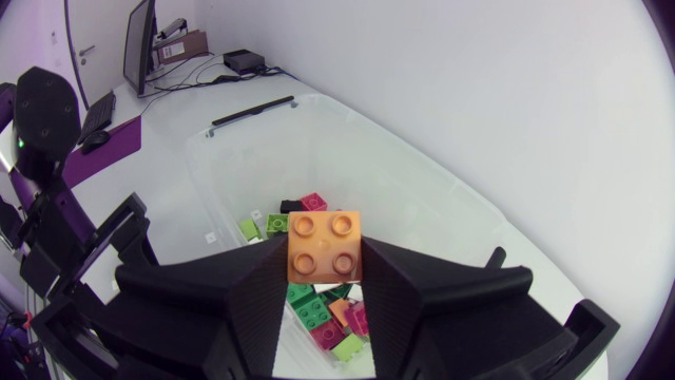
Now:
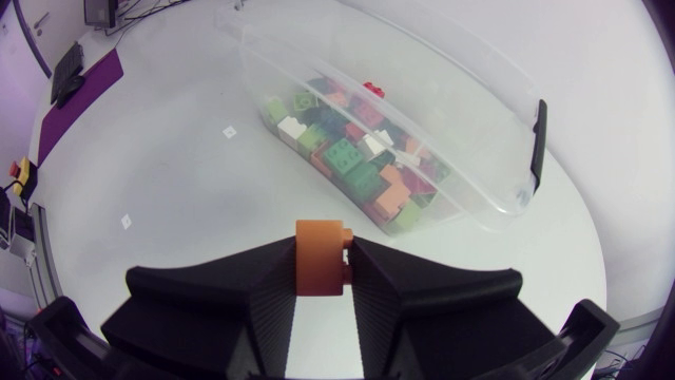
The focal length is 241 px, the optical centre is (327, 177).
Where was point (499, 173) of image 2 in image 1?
hidden
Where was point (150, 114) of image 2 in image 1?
[152, 197]
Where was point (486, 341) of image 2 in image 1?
on the gripper
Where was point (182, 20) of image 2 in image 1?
[202, 106]
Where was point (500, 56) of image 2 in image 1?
[466, 190]
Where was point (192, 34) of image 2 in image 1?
[205, 124]
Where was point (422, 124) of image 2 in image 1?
hidden
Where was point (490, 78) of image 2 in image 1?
[455, 216]
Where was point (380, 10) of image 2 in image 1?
[349, 136]
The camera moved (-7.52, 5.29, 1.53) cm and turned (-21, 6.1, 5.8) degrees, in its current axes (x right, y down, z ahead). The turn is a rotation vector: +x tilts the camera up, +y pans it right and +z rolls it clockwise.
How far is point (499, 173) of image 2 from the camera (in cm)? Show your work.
Same point in image 1: hidden, so can't triangulate
Depth ≈ 15.0 cm
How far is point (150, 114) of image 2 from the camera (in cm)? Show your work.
Same point in image 1: (152, 197)
Lens distortion: too large to triangulate
Depth ≈ 31.8 cm
